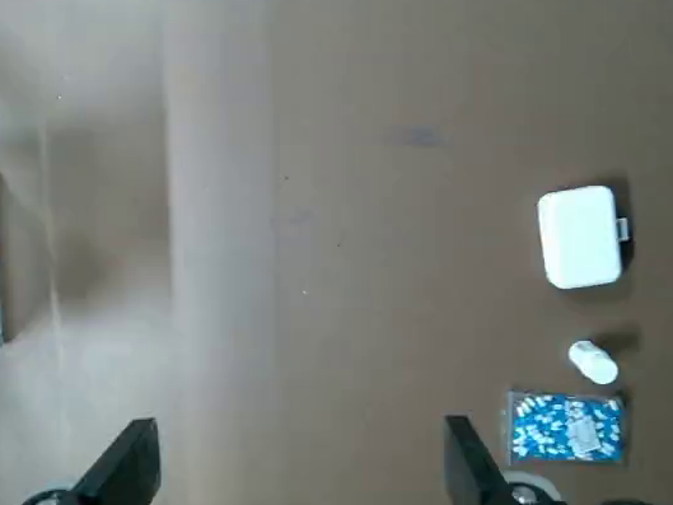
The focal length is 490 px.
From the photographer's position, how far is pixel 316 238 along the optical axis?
0.595m

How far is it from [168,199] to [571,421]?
559 millimetres

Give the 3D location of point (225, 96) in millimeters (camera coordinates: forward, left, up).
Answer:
(579, 131, 185)

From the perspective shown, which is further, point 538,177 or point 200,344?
point 200,344

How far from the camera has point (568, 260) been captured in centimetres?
53.9

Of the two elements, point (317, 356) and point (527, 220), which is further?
point (317, 356)

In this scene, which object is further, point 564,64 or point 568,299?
point 568,299

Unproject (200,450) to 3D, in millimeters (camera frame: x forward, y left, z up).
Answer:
(651, 181, -263)

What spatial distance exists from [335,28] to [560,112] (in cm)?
27.0

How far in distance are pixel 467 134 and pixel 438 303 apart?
20.1cm

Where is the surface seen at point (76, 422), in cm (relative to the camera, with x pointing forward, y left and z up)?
(66.3, 35.3, -23.2)

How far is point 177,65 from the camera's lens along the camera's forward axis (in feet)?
1.900

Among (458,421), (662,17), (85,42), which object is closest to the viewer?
(458,421)

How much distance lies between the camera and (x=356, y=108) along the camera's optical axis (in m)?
0.568

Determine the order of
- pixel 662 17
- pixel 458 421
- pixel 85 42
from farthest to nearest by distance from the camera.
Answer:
1. pixel 85 42
2. pixel 662 17
3. pixel 458 421

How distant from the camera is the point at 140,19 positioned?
575 millimetres

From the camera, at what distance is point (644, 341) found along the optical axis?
57.7 centimetres

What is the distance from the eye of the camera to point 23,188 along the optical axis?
62.0 centimetres

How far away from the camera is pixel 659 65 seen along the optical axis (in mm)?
532

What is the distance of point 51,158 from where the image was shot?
611 mm

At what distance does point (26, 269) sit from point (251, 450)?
0.379m

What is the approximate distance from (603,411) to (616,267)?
0.597 ft

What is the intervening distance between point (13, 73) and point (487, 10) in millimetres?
572
